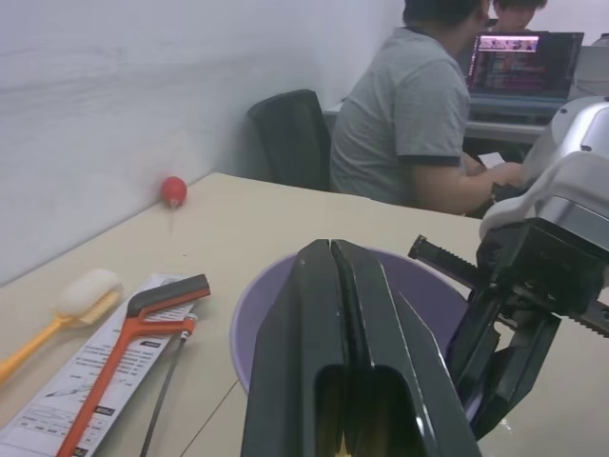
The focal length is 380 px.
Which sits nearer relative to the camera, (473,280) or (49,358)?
(473,280)

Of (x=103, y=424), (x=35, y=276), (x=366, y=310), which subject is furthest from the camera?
(x=35, y=276)

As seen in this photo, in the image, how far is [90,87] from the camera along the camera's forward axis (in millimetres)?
610

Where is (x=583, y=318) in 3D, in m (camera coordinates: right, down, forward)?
(0.123, 0.039, 0.161)

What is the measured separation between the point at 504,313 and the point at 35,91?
65.3cm

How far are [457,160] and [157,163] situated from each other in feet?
2.042

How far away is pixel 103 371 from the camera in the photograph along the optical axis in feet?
1.167

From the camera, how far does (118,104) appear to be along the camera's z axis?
659mm

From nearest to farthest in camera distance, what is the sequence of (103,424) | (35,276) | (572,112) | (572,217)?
(572,217) < (572,112) < (103,424) < (35,276)

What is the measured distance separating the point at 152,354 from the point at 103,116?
45.3 centimetres

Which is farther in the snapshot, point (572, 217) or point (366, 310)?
point (572, 217)

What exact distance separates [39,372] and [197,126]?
57.9cm

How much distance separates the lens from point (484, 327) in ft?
0.555

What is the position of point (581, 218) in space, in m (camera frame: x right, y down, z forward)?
(0.115, -0.004, 0.152)

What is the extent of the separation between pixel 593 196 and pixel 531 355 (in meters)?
0.072

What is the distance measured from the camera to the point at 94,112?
626 mm

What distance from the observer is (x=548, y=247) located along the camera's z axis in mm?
156

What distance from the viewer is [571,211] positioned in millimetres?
153

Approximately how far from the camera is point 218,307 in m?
0.457

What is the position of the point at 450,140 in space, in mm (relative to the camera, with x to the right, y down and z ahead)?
(316, -189, 793)

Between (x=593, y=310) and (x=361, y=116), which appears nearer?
(x=593, y=310)

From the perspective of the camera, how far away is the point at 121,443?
310 millimetres
